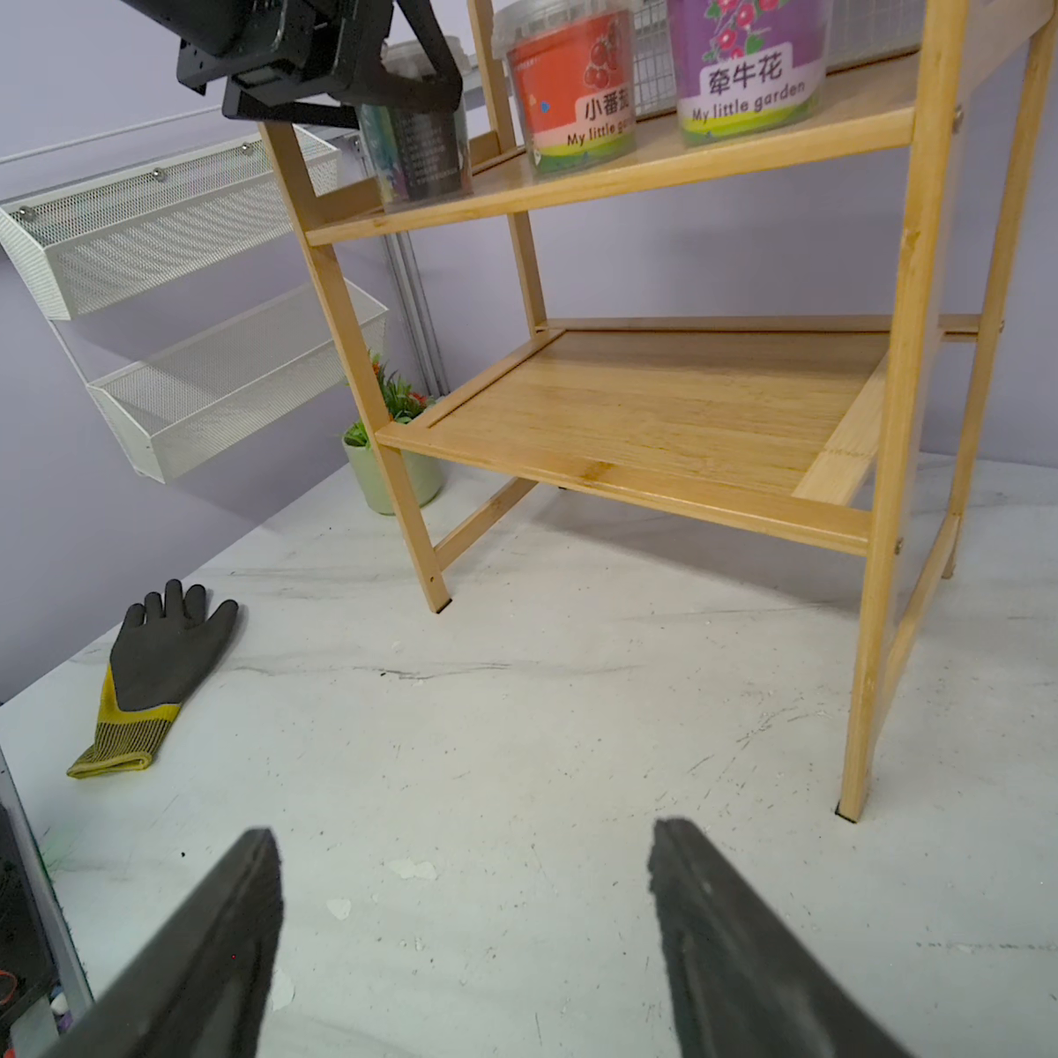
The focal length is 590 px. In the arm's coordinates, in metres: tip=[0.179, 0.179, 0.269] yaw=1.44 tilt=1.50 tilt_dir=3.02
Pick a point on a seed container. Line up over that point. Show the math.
Seed container: at (421, 156)
Going straight down, the gripper lands: below the image
Error right in the image ≈ 0.000 m
Error up in the image ≈ 0.310 m
Image right, in the arm's axes = (cos(yaw), sin(yaw)) = (cos(1.44), sin(1.44)) = (0.130, 0.991)
Image up, in the arm's axes = (-sin(yaw), cos(yaw)) = (-0.991, 0.130)
Move = error right × image right + error up × image up = 0.000 × (0.130, 0.991) + 0.310 × (-0.991, 0.130) = (-0.307, 0.040) m
Target = tip + move = (0.179, 0.179) + (-0.307, 0.040) = (-0.128, 0.219) m
Distance to move = √((-0.307)² + 0.040²) = 0.310 m
Lined up before the move (within 0.02 m)? 0.310 ≥ 0.02, so no
